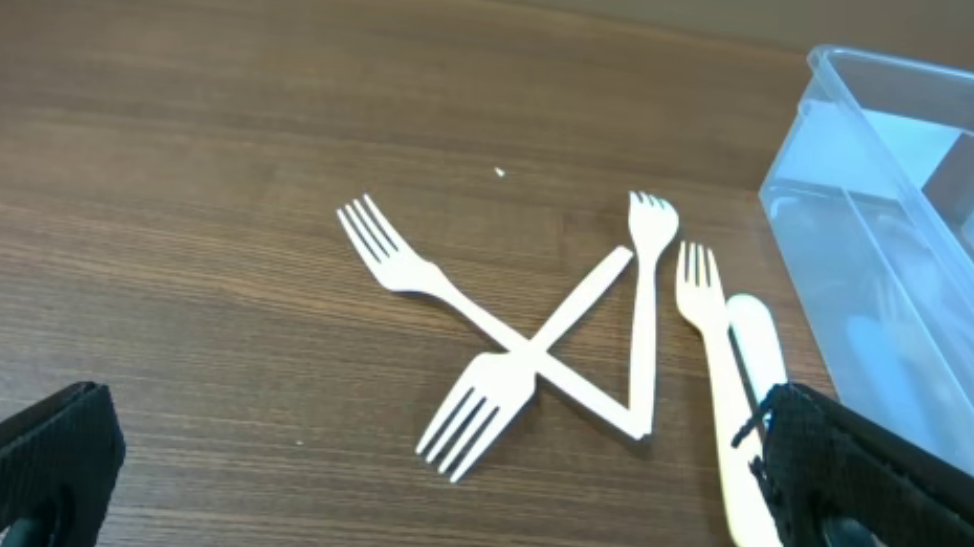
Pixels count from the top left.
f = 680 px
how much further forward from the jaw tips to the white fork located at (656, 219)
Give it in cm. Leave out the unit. 25.6
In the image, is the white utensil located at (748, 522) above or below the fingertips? below
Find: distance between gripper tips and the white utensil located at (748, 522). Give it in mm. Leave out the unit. 214
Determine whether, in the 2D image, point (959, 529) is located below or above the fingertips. below
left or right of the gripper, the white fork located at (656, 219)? right
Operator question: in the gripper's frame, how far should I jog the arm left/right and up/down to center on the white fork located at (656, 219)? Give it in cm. 11.7 to the right / 11.5 down
